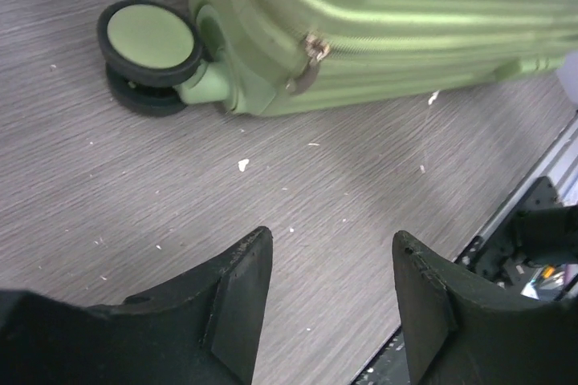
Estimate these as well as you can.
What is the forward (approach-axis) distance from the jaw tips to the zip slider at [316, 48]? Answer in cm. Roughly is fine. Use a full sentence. Projected onto the approach axis, the distance from the fingertips to the zip slider at [316, 48] comes to 9 centimeters.
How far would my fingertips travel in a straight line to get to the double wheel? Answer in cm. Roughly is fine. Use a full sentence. Measured from the fingertips, the double wheel is 16 centimeters away.
